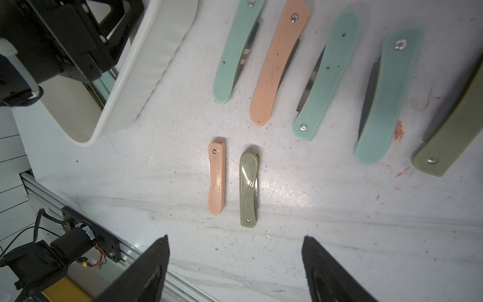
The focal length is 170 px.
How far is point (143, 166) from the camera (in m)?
0.279
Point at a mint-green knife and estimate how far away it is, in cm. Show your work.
Pixel: (244, 28)
Endpoints: (224, 45), (248, 53)
Size in the image = √((248 - 224)² + (53 - 45)²) = 25 px
Actual size ≈ 2.4 cm
Distance from the camera = focal length × actual size / size in the image = 170 × 2.4 / 25 = 16.3 cm
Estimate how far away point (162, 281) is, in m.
0.088
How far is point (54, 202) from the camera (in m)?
0.470
